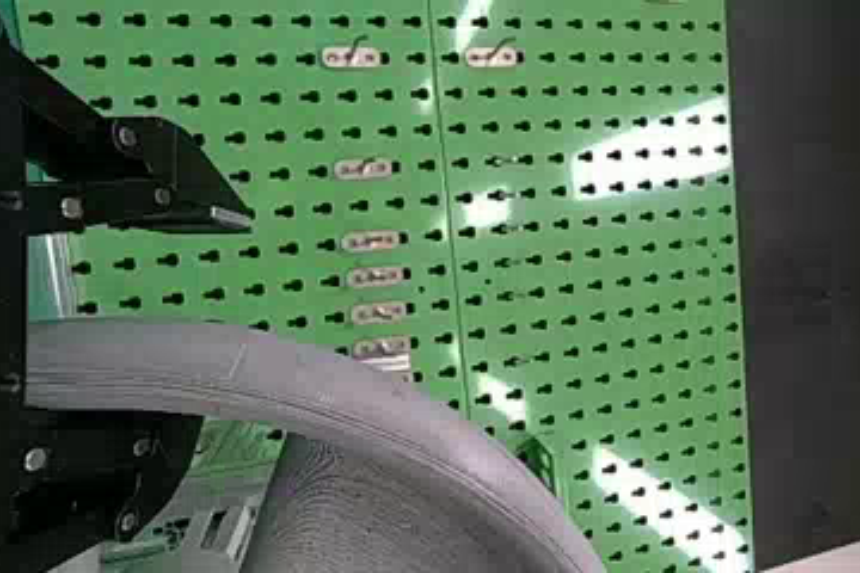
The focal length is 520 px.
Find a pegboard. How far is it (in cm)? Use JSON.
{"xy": [555, 196], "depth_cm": 78.4}
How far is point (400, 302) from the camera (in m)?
0.731
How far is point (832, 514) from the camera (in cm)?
106.5
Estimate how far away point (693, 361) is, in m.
0.860
